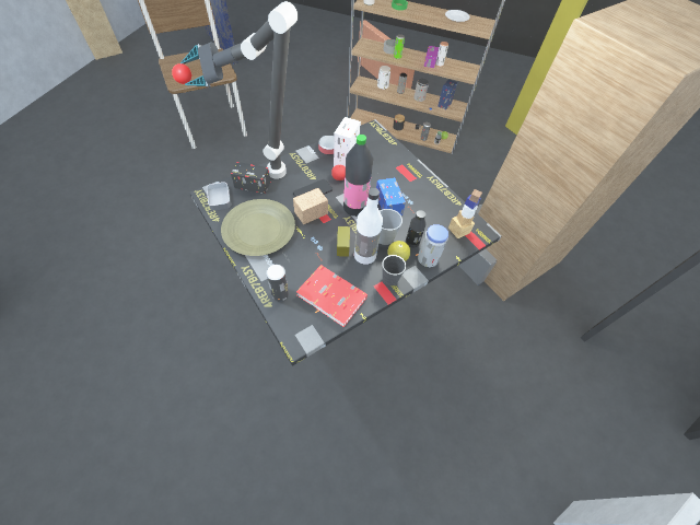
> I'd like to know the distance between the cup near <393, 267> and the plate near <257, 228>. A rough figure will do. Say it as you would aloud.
forty-nine centimetres
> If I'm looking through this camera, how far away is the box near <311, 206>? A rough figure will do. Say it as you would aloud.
one hundred thirty-one centimetres
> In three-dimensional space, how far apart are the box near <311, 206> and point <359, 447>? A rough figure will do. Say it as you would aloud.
one hundred fourteen centimetres
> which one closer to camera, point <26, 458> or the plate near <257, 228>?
the plate near <257, 228>
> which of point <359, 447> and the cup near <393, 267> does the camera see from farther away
point <359, 447>
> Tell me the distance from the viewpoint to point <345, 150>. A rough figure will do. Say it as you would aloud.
one hundred forty-four centimetres
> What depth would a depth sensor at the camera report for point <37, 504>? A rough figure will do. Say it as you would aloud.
one hundred fifty-seven centimetres
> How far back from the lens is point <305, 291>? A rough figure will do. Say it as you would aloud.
one hundred eighteen centimetres
